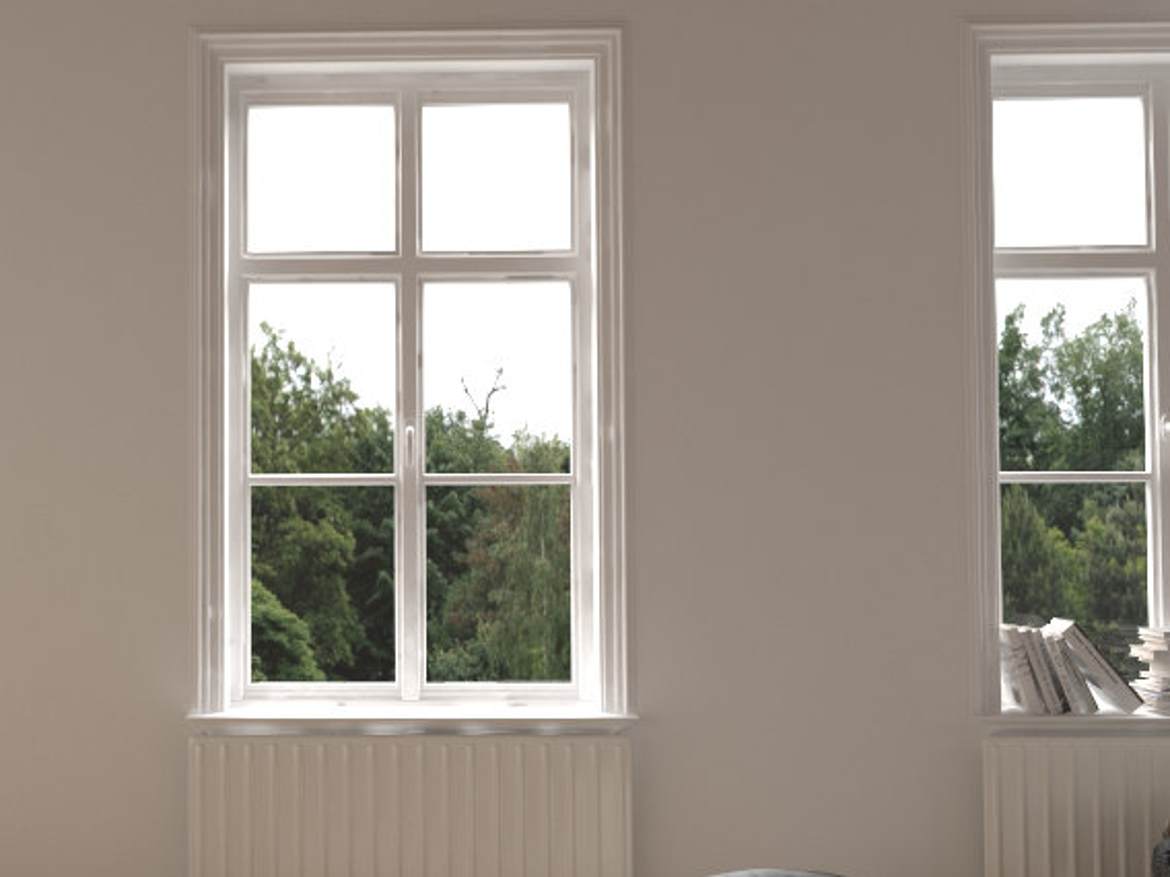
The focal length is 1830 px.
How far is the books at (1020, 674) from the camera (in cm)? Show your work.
Edge pixels: (1006, 624), (1034, 714)
Actual span ≈ 26.3 cm
Apparent span = √((1034 − 1006)² + (714 − 624)²) = 94 px
Depth = focal length × actual span / apparent span = 1830 × 26.3 / 94 = 512.0 cm
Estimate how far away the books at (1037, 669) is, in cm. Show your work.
Edge pixels: (1019, 626), (1049, 714)
Actual span ≈ 26.1 cm
Apparent span = √((1049 − 1019)² + (714 − 626)²) = 93 px
Depth = focal length × actual span / apparent span = 1830 × 26.1 / 93 = 513.6 cm
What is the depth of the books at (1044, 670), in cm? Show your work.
Edge pixels: (1029, 627), (1061, 713)
Actual span ≈ 25.6 cm
Apparent span = √((1061 − 1029)² + (713 − 627)²) = 92 px
Depth = focal length × actual span / apparent span = 1830 × 25.6 / 92 = 509.2 cm
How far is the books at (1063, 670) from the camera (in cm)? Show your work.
Edge pixels: (1043, 630), (1076, 712)
Actual span ≈ 24.6 cm
Apparent span = √((1076 − 1043)² + (712 − 630)²) = 88 px
Depth = focal length × actual span / apparent span = 1830 × 24.6 / 88 = 511.6 cm
